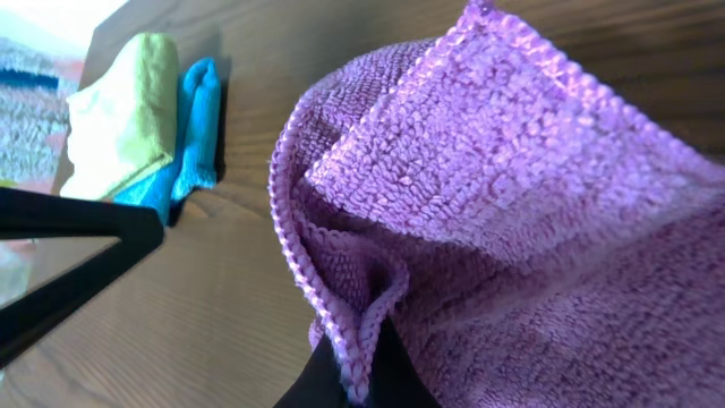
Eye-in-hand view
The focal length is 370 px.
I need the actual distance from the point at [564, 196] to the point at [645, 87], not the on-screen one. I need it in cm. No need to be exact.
Roughly 8 centimeters
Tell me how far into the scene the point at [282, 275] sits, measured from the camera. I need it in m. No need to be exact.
Roughly 0.24 meters
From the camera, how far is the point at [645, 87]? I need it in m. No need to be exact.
Roughly 0.14 meters
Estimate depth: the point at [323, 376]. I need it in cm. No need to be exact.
Roughly 6 centimeters
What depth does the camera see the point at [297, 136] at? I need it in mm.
Roughly 105 millimeters
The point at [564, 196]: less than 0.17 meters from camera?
Yep
